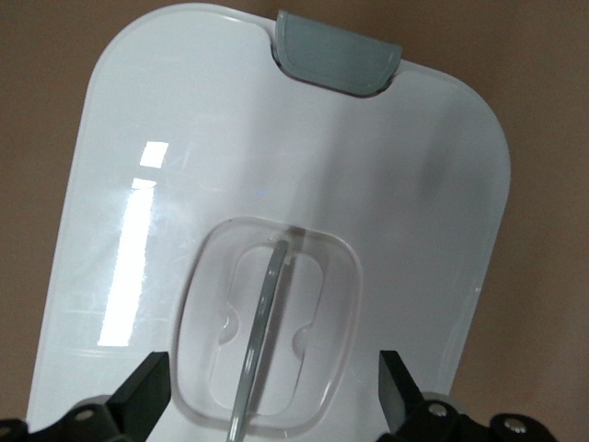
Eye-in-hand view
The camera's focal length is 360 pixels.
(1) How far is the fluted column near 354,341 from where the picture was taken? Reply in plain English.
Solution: I can't spot any fluted column.
